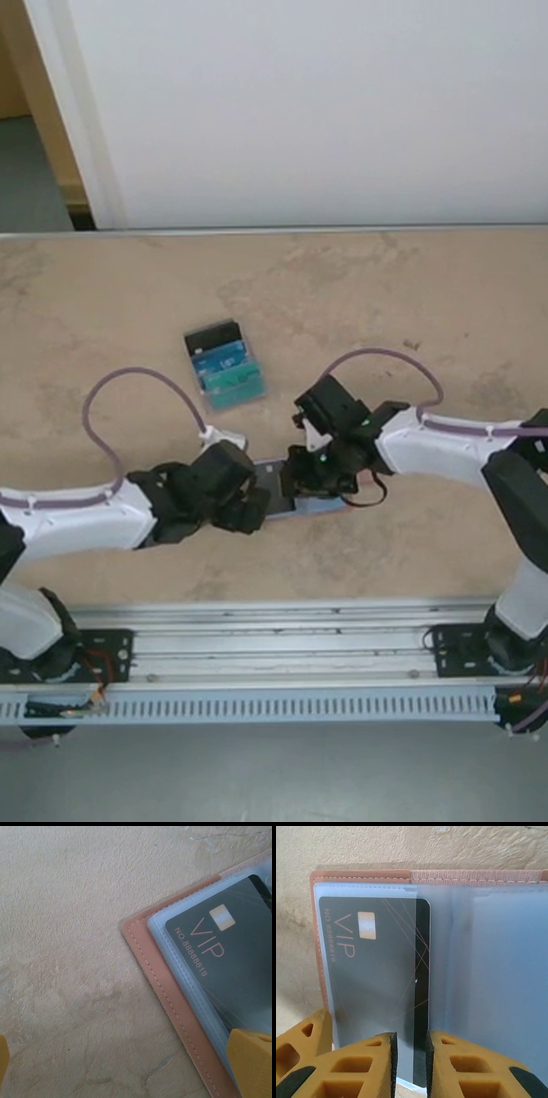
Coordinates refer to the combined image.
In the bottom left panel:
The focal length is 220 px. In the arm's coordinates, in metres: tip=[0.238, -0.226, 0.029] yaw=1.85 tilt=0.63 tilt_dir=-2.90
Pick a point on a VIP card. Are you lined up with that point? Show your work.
VIP card: at (240, 962)
Where the gripper would land if lowered straight down: (114, 1035)
Gap right in the picture ≈ 0.058 m
Gap up in the picture ≈ 0.034 m
Picture right, in the arm's axes = (cos(yaw), sin(yaw)) = (cos(1.85), sin(1.85)) = (-0.276, 0.961)
Picture up, in the arm's axes = (-sin(yaw), cos(yaw)) = (-0.961, -0.276)
Move = gap right × picture right + gap up × picture up = 0.058 × (-0.276, 0.961) + 0.034 × (-0.961, -0.276) = (-0.049, 0.046) m
Goal = tip + move = (0.238, -0.226) + (-0.049, 0.046) = (0.189, -0.180) m
Length of the move = √((-0.049)² + 0.046²) = 0.067 m
Lined up (within 0.02 m)? 0.067 ≥ 0.02, so no
